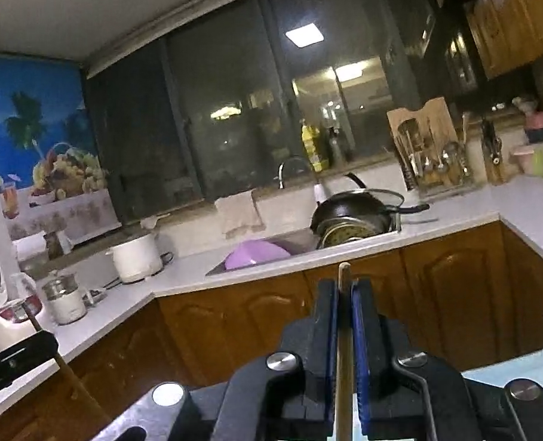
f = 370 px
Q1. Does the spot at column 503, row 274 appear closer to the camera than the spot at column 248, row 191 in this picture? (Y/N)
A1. Y

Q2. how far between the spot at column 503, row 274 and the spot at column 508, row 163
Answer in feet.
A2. 1.9 feet

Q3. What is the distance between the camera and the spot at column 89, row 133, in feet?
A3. 7.4 feet

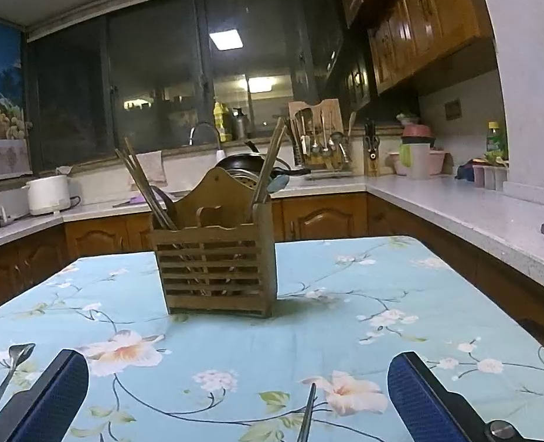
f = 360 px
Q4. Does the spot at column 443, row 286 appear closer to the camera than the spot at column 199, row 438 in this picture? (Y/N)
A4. N

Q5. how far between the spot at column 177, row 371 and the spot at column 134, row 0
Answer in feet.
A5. 8.2 feet

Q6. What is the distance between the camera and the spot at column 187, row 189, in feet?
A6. 6.7 feet

